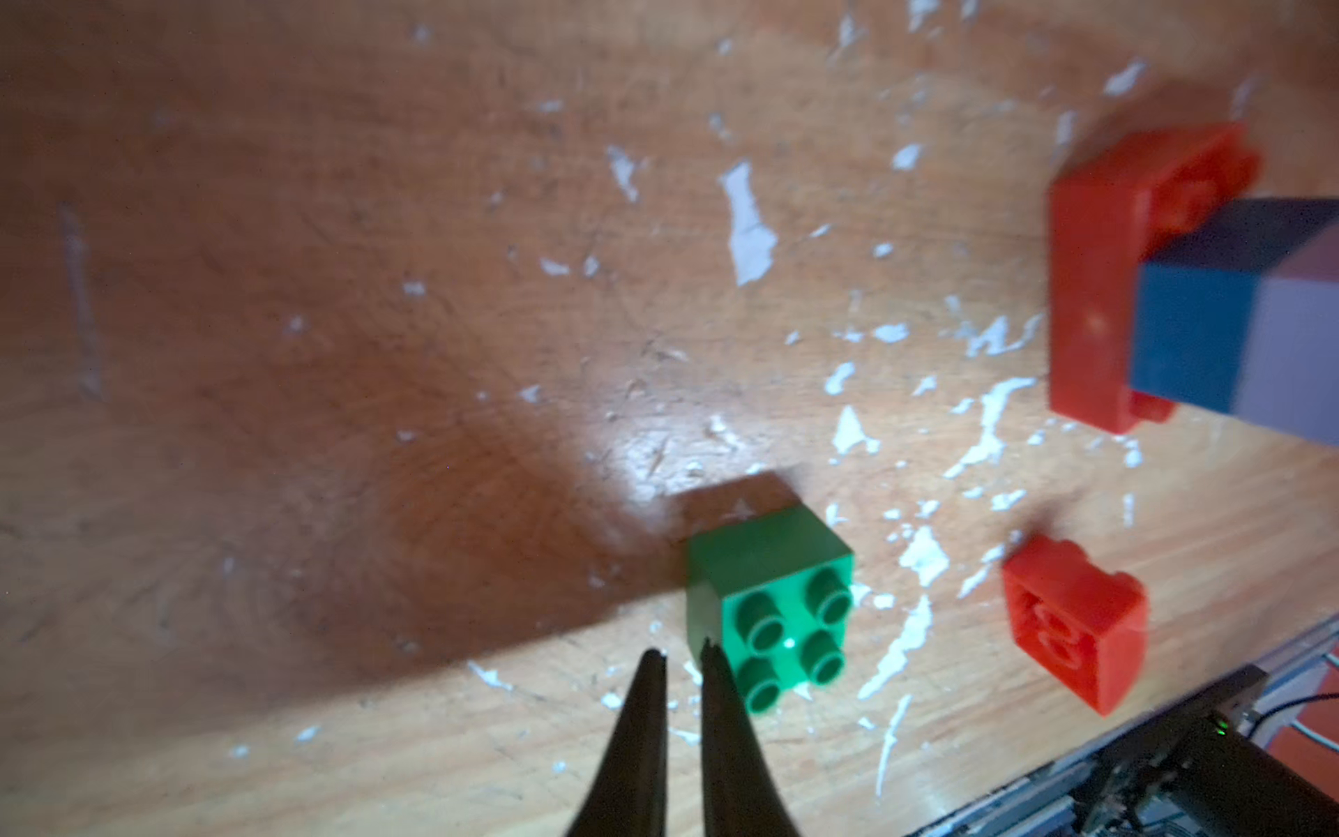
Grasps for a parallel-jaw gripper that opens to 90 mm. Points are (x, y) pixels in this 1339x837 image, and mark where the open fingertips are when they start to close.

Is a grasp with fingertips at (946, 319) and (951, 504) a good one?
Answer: No

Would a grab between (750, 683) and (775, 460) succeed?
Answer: Yes

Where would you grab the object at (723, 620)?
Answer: [[712, 711], [806, 421]]

